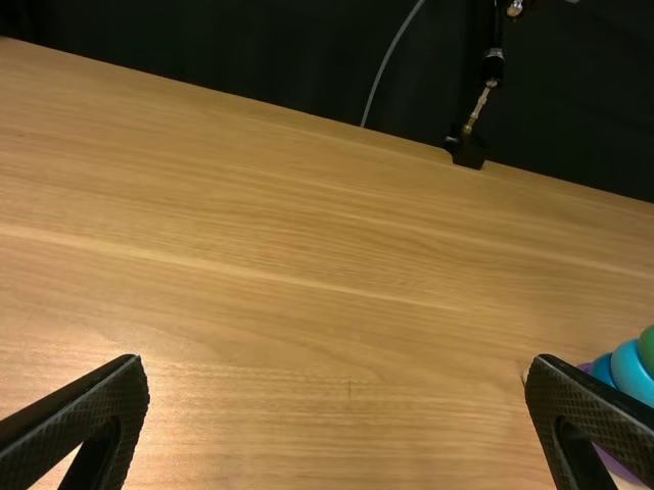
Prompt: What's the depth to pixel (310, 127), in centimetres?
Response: 55.2 centimetres

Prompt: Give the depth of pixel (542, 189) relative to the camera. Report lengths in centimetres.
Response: 60.8 centimetres

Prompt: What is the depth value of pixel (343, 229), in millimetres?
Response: 387 millimetres

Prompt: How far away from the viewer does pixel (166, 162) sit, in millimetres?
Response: 391 millimetres

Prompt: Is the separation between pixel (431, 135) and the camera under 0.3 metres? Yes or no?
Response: No

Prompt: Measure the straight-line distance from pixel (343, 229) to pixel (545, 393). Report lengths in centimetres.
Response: 31.6 centimetres

